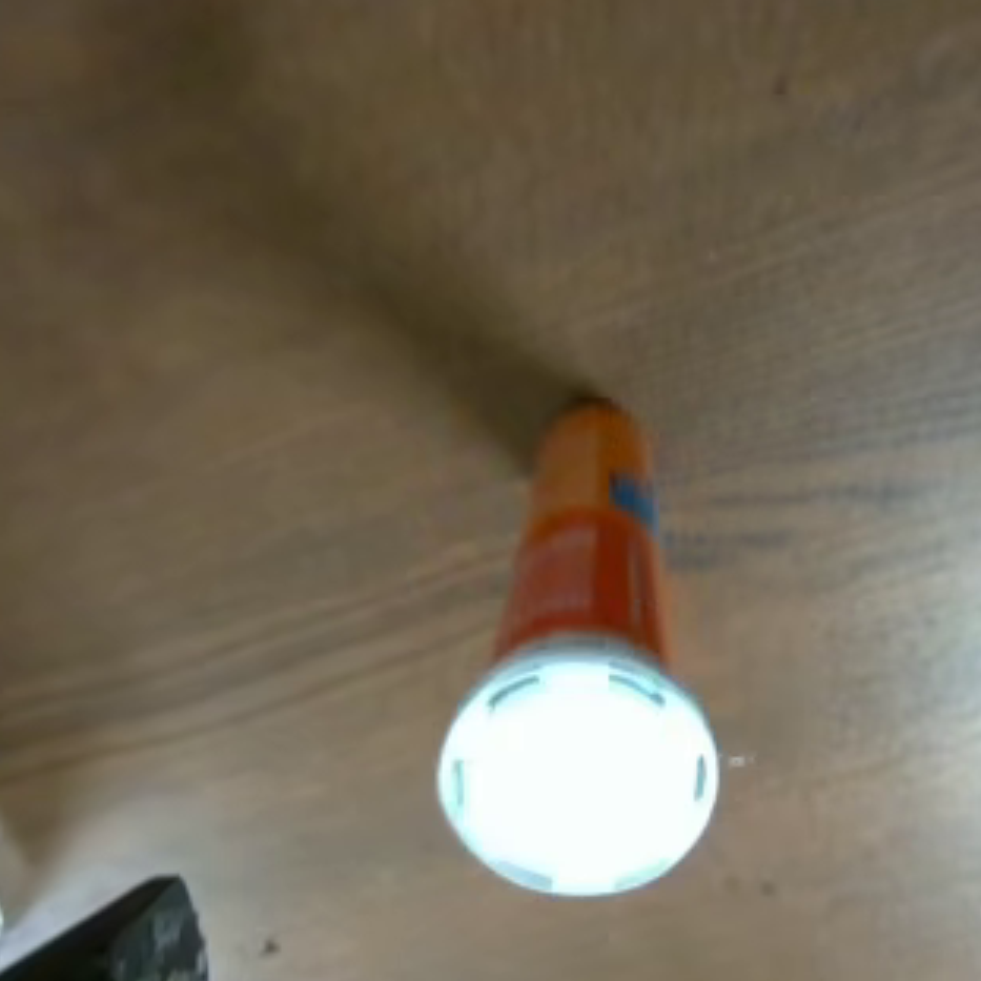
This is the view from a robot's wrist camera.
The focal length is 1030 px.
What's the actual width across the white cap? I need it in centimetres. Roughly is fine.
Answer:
3
